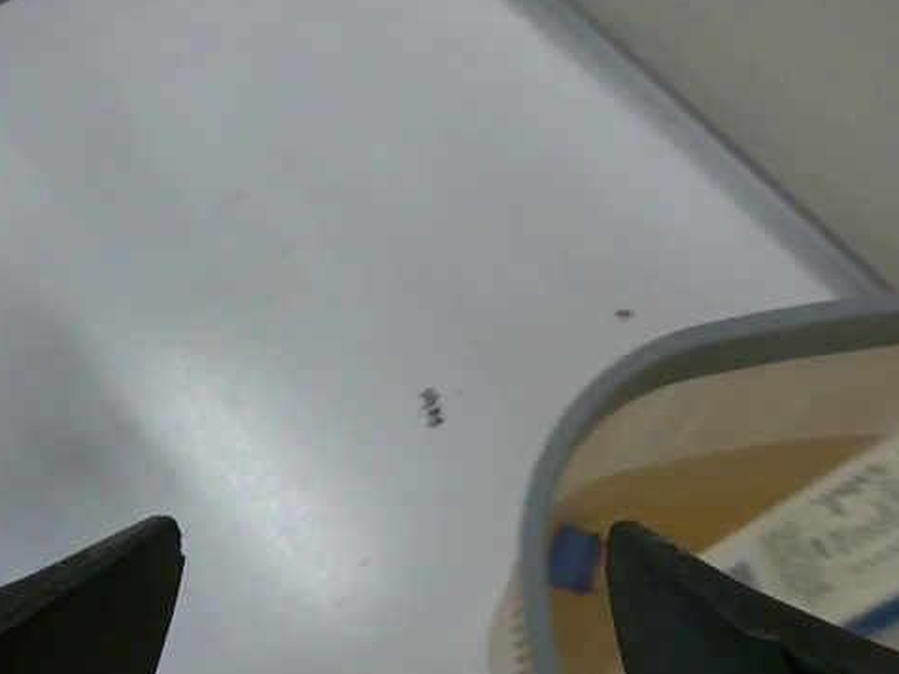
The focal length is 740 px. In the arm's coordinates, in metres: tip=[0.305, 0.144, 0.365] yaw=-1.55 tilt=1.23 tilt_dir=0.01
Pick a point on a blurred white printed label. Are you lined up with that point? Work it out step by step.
Blurred white printed label: at (882, 523)
Going straight down, the gripper lands at: (389, 663)
Offset right in the picture ~ 0.149 m
Offset up in the picture ~ 0.022 m
Picture right, in the arm's axes = (cos(yaw), sin(yaw)) = (cos(-1.55), sin(-1.55)) = (0.021, -1.000)
Picture up, in the arm's axes = (-sin(yaw), cos(yaw)) = (1.000, 0.021)
Move = offset right * picture right + offset up * picture up = 0.149 * (0.021, -1.000) + 0.022 * (1.000, 0.021) = (0.025, -0.149) m
New position = tip + move = (0.305, 0.144) + (0.025, -0.149) = (0.330, -0.005) m
Distance to move = sqrt(0.025**2 + (-0.149)**2) = 0.151 m
Lined up (within 0.02 m)? 0.151 >= 0.02, so no
